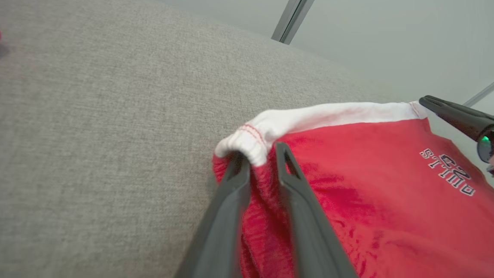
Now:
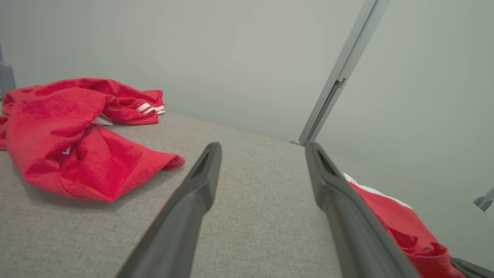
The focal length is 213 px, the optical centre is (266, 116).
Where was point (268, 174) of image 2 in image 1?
[213, 72]
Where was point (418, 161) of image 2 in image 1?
[398, 73]
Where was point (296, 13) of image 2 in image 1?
out of view
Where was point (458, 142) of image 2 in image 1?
[444, 54]
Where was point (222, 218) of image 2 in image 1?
[82, 162]
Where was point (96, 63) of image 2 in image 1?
out of view
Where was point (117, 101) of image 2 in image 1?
out of view
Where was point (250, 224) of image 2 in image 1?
[158, 168]
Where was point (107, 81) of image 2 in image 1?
out of view
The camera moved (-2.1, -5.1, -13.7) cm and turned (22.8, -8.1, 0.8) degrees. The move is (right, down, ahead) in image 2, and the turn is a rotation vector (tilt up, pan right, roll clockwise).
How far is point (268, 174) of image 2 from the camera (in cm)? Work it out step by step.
Same point in image 1: (213, 72)
Lens distortion: small
Corrected for the turn = (213, 72) rotated by (-22.8, 8.1, -0.8) degrees = (245, 159)
Shift in x = 245 - 268 = -23 px
Pixels from centre = 245 - 266 = -21 px
Depth = (focal length * move right - pixels from centre * move ahead) / shift = (213 * (-2.1) - (-21) * (-13.7)) / (-23) = (-447.3 - 287.7) / (-23) = -735 / (-23) = 32.0 cm
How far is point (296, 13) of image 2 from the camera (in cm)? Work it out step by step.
Same point in image 1: out of view, so can't triangulate
Depth by eye ≈ 58.1 cm
